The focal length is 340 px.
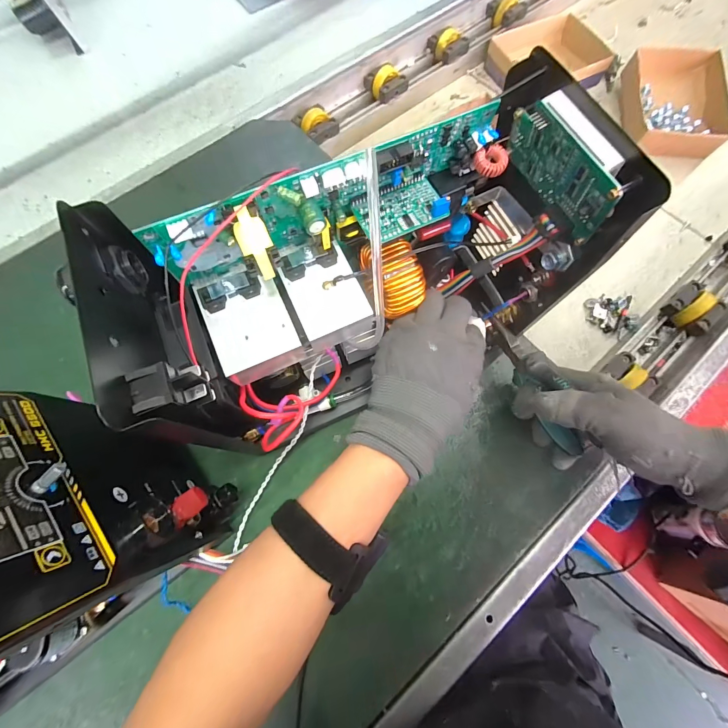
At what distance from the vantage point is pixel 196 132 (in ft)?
1.55

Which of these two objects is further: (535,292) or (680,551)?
(680,551)

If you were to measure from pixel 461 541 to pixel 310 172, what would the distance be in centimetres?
31.3

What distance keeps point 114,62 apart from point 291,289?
0.59m

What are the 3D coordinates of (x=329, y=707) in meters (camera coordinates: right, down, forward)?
(-0.028, 0.272, 0.268)

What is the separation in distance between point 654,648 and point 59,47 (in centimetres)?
181.6

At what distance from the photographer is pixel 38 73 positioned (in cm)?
50.3

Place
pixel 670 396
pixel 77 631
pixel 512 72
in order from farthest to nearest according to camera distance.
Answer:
pixel 670 396, pixel 77 631, pixel 512 72

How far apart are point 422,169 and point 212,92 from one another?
1.510 feet

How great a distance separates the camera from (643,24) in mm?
668

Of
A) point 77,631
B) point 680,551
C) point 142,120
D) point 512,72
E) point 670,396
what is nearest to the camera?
point 512,72

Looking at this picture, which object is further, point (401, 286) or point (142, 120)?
point (142, 120)

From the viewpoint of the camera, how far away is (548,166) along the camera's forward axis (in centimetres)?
22.1

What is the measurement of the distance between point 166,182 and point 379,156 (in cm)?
37.8

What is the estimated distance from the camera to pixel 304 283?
23.1 cm

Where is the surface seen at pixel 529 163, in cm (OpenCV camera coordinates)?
(11.5, -14.0, 23.7)

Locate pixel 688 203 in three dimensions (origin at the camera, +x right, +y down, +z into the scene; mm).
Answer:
(514, -254, 538)

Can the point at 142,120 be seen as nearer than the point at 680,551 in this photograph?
Yes

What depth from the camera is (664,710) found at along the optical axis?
0.89 meters

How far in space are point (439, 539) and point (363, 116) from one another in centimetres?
59.5

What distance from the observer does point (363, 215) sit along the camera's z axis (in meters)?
0.22

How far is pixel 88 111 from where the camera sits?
0.49 meters

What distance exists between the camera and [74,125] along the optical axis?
0.48 metres
